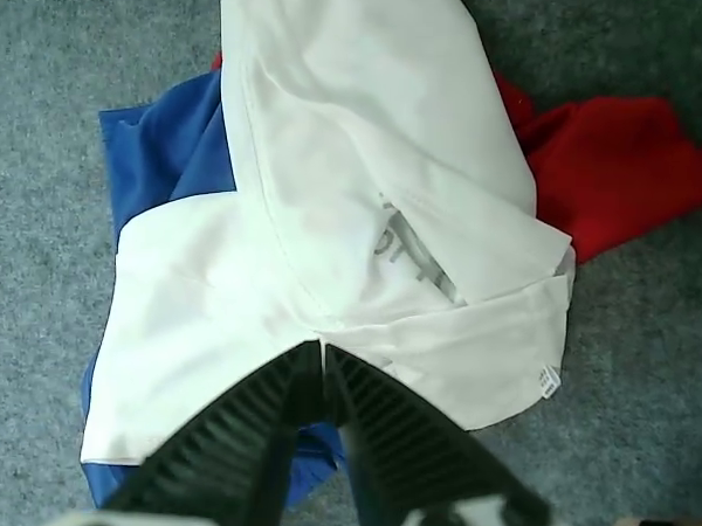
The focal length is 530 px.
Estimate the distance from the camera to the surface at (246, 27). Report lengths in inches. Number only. 9.6
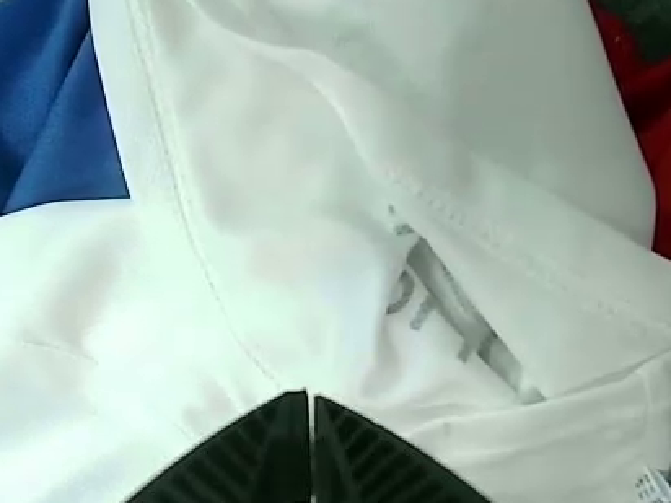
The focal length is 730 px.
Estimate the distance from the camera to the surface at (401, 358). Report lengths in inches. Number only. 7.0
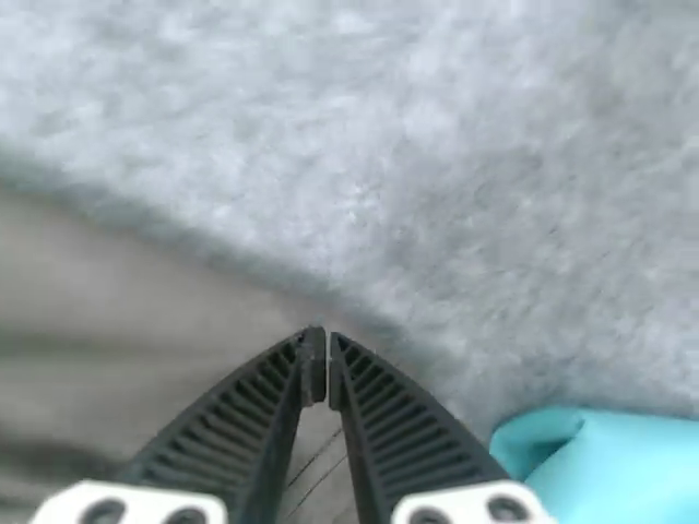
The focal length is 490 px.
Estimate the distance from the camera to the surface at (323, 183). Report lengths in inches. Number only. 5.8
